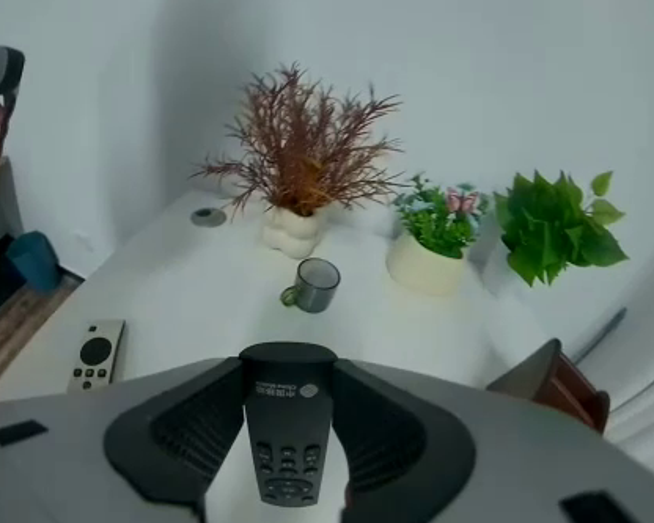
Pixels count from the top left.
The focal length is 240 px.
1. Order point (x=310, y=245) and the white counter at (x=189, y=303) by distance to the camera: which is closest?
white counter at (x=189, y=303)
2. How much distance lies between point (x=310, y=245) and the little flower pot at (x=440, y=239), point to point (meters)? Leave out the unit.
0.207
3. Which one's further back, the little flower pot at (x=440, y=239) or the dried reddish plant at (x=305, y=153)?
little flower pot
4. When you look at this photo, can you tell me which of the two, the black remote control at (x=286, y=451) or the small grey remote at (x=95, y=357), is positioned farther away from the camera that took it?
small grey remote
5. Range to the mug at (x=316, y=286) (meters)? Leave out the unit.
0.287
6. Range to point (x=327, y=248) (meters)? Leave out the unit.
0.438
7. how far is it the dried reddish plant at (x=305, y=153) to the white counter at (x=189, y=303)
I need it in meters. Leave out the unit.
0.244
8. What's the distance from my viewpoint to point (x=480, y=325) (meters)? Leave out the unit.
0.391
